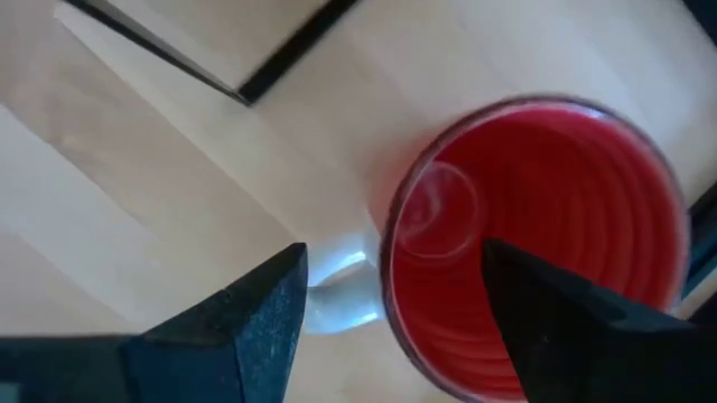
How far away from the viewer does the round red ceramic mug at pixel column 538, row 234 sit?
About 0.169 metres
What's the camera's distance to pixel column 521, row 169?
About 0.167 metres
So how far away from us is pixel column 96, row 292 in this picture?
About 0.180 metres
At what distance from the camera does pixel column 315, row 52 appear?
About 0.178 metres
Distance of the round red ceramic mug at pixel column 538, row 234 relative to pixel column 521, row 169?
About 0.031 metres
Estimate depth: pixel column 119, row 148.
About 0.174 metres
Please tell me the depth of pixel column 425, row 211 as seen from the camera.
About 0.190 metres
